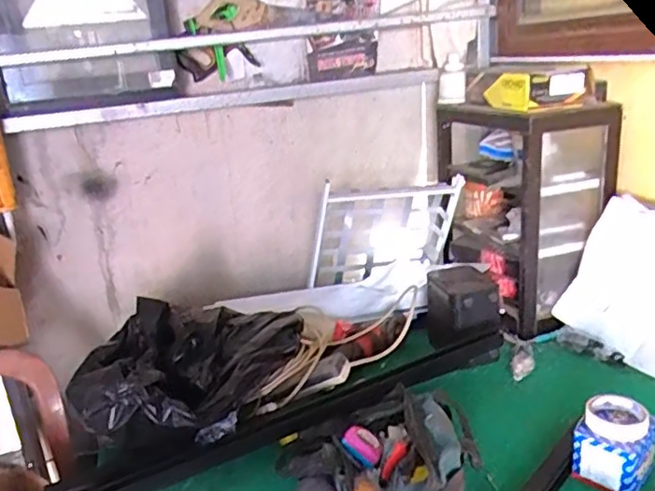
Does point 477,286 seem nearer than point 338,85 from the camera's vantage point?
Yes

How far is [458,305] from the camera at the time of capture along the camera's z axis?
1.27 metres

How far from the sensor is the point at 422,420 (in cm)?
101.2

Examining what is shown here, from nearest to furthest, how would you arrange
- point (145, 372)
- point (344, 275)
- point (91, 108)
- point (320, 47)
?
point (145, 372), point (91, 108), point (320, 47), point (344, 275)

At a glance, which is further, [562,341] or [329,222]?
[329,222]

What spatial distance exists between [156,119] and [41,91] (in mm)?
259

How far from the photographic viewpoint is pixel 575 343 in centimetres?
135.5

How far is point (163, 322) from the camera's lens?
1.15 meters

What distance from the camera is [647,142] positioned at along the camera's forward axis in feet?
4.37

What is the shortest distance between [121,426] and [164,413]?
0.11m

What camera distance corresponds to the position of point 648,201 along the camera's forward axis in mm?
1293

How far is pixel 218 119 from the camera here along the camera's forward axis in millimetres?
1459

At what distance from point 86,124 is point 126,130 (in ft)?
0.30

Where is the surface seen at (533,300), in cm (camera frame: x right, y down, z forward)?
(48.6, 12.9, 142.2)

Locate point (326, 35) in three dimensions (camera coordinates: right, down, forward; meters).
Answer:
(-0.003, -0.522, 1.473)

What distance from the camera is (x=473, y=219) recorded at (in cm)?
162.6

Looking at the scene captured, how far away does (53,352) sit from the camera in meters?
1.44

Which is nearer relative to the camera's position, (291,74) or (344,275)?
(291,74)

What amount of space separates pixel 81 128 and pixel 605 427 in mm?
1185

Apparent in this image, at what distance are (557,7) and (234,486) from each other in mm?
1427

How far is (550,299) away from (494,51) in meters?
0.67

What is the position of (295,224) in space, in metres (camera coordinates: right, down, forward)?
(-0.086, -0.057, 1.602)

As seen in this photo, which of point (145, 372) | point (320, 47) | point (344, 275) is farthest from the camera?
point (344, 275)
